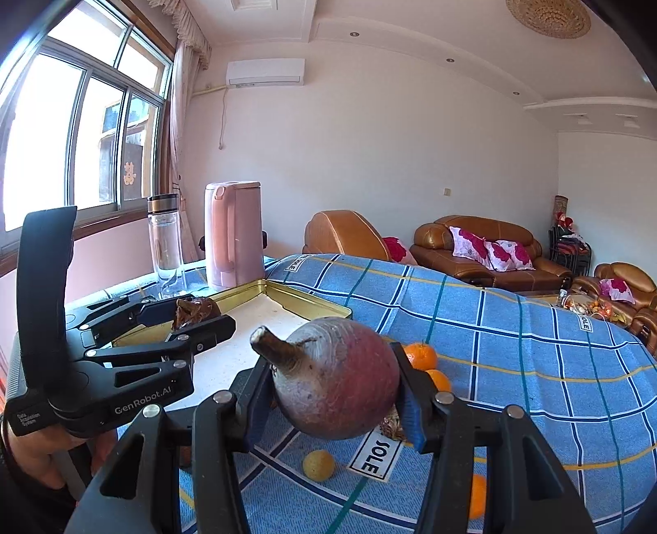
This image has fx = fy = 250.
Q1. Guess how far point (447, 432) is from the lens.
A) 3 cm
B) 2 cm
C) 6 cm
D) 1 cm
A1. C

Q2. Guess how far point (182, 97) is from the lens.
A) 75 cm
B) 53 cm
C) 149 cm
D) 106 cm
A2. C

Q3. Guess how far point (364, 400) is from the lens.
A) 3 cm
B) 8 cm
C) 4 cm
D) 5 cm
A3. B

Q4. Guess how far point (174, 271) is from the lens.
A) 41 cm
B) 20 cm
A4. A

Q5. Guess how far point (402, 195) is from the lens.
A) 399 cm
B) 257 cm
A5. B

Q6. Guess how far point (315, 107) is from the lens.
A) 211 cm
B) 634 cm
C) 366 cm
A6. A

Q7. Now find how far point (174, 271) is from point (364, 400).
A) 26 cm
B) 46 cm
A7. B

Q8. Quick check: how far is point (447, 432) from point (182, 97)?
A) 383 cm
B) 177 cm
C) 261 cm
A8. C

